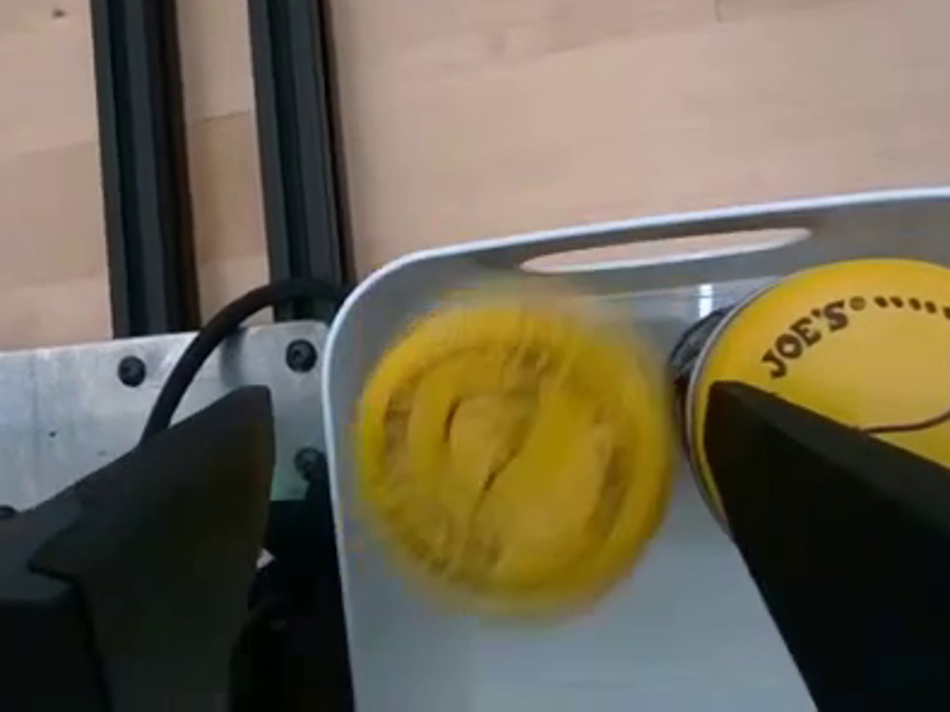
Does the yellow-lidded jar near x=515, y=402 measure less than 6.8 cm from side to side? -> Yes
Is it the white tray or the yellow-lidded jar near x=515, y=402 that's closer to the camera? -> The yellow-lidded jar
